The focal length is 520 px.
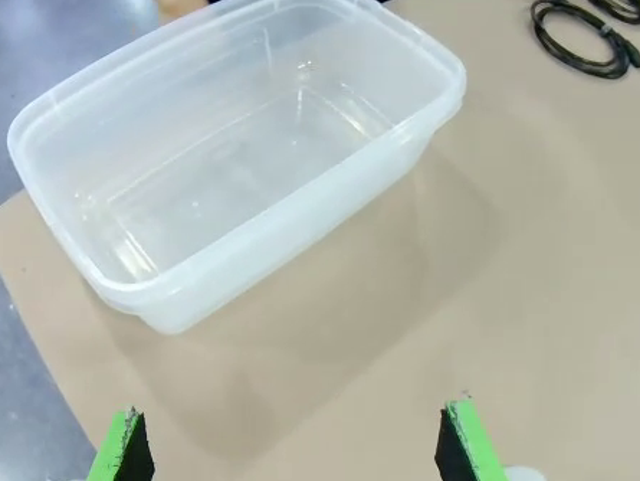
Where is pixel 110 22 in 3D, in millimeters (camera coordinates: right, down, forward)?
(-873, -943, 1966)

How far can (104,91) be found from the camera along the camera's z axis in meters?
0.420

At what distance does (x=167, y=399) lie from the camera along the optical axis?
0.365 m

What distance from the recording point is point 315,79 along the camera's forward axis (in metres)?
0.537

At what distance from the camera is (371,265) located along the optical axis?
17.19 inches

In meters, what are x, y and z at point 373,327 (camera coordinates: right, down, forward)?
(0.043, 0.068, 0.408)

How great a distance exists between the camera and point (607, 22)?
694 millimetres

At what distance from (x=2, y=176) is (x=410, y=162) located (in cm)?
160.7

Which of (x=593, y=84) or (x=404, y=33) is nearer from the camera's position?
(x=404, y=33)

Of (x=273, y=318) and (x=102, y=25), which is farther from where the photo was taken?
(x=102, y=25)

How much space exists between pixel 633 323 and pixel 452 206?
0.209m

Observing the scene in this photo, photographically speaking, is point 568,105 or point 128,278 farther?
point 568,105

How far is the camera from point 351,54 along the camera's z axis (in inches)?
19.14

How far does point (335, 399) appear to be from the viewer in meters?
0.376

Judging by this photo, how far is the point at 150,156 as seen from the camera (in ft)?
1.528

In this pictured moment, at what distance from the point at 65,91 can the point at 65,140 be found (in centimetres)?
4.9

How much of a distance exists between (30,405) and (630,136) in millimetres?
1423

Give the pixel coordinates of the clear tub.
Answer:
(131, 288)
